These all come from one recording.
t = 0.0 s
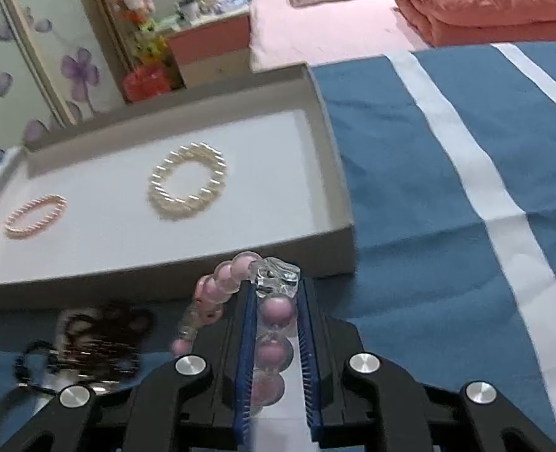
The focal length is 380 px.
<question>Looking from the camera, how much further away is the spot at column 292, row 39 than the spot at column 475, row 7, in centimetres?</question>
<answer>42.7 centimeters</answer>
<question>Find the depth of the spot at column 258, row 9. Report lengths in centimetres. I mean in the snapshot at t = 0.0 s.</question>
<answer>165.3 centimeters</answer>
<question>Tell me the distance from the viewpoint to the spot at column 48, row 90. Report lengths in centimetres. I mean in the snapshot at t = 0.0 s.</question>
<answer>140.0 centimeters</answer>
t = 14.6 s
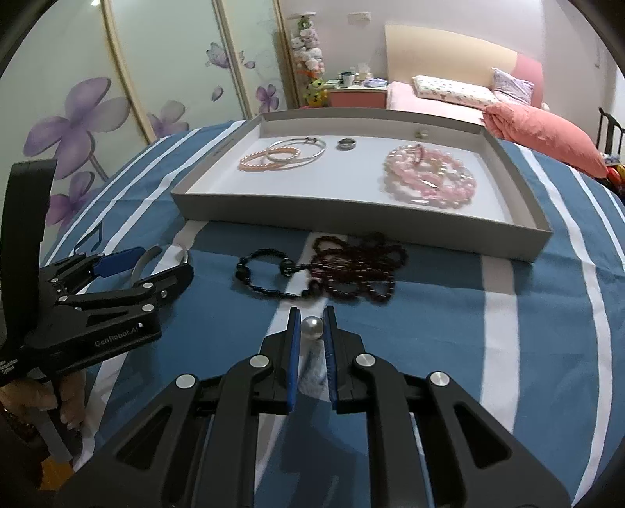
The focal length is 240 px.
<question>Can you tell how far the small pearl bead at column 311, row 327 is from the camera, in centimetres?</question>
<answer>12.2 centimeters</answer>
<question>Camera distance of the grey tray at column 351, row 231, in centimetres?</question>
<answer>17.0 centimeters</answer>
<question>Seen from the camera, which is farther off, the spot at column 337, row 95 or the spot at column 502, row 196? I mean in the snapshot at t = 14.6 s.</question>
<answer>the spot at column 337, row 95</answer>
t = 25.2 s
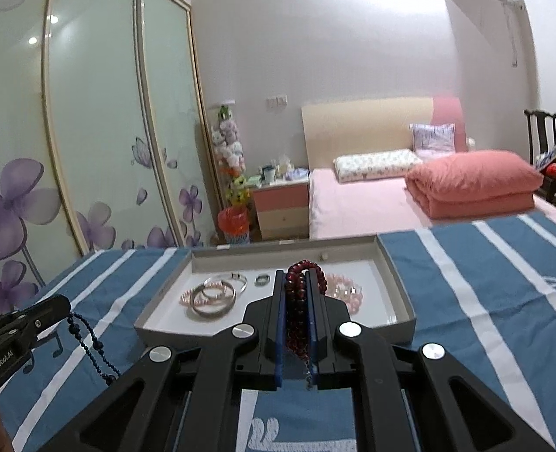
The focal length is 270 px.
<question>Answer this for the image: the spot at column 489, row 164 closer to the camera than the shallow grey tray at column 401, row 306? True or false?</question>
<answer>false</answer>
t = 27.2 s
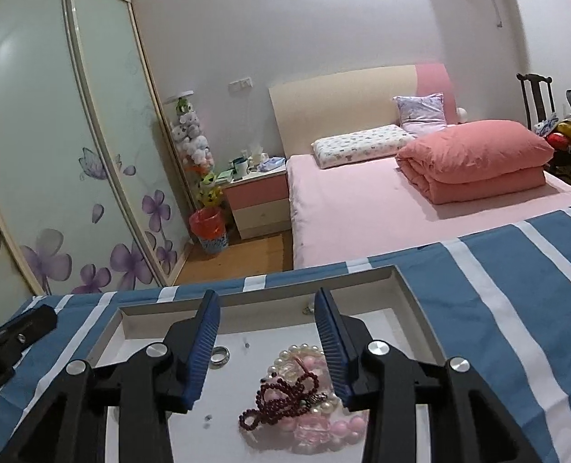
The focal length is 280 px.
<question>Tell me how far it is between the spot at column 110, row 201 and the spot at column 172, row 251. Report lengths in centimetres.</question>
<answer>65.5 centimeters</answer>
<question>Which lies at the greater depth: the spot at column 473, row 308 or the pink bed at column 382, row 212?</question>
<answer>the pink bed at column 382, row 212</answer>
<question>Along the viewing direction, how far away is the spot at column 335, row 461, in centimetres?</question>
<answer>14.1 centimeters</answer>
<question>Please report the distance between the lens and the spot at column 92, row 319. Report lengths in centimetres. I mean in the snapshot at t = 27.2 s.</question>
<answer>34.2 centimeters</answer>
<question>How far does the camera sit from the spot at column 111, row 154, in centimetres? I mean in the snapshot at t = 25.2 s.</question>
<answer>118.5 centimeters</answer>
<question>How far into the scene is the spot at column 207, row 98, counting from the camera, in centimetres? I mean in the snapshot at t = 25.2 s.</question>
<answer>222.0 centimeters</answer>
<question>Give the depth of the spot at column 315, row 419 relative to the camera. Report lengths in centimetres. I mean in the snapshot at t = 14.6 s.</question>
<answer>10.2 centimeters</answer>
